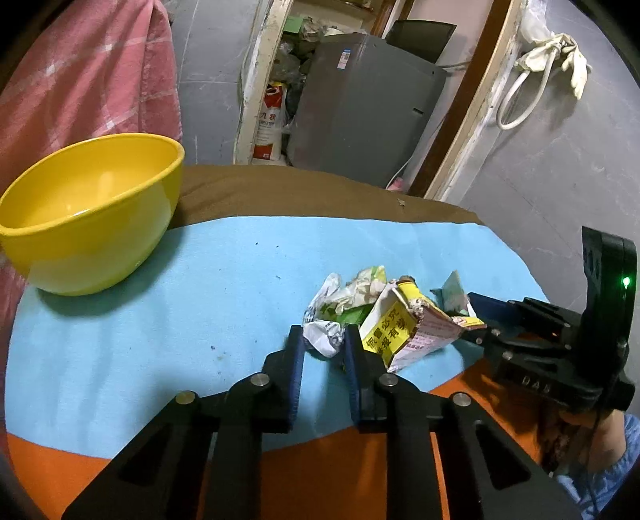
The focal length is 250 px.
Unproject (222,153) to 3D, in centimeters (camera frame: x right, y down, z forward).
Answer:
(-24.8, -29.1, 53.1)

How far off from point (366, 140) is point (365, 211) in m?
0.962

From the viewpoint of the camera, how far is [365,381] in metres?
0.080

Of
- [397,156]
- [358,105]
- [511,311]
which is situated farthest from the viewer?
[397,156]

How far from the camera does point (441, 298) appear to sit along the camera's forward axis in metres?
0.189

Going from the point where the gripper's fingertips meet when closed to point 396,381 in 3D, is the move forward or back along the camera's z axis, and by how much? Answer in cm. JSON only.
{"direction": "back", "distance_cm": 5.4}

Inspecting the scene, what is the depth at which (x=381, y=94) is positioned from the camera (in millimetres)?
825

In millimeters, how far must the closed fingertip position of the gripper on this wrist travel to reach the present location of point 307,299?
26

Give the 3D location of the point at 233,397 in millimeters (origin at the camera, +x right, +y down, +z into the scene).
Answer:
(-28, 41, 68)

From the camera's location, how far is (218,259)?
14.7 centimetres

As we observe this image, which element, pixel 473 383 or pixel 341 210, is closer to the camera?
pixel 473 383

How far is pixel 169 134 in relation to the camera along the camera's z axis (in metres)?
0.352

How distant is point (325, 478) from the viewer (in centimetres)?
7.9

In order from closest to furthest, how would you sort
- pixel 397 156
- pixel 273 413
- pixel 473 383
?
pixel 273 413 < pixel 473 383 < pixel 397 156

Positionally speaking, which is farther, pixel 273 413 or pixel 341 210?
pixel 341 210

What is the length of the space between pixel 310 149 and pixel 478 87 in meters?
0.824

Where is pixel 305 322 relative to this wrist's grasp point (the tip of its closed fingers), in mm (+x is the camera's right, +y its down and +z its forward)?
(-9, -5, 5)

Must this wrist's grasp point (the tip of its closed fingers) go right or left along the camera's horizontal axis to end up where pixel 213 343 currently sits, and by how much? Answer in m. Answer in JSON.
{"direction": "left", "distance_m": 0.055}

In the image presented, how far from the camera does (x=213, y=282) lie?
136mm

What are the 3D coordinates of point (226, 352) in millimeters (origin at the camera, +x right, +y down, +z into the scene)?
(-48, 41, 112)

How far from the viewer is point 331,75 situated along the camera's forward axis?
0.835 metres

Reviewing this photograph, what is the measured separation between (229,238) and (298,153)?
1.250m

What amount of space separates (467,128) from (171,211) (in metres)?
0.938

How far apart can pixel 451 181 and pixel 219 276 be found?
3.063 feet

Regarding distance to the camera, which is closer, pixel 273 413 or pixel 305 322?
pixel 273 413

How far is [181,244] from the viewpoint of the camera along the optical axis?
0.146m

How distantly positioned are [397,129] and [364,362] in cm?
118.1
